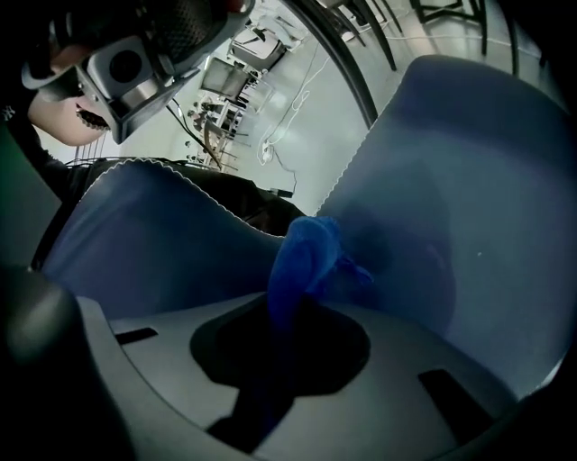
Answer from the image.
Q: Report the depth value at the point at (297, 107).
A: about 95.3 cm
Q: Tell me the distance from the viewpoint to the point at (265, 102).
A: about 151.5 cm
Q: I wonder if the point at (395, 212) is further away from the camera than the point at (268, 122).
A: nope
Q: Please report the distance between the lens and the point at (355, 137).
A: about 57.8 cm
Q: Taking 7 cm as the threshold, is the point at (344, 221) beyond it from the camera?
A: yep
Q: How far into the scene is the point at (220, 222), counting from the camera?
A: about 14.3 cm
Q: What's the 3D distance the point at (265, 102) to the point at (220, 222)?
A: about 224.9 cm
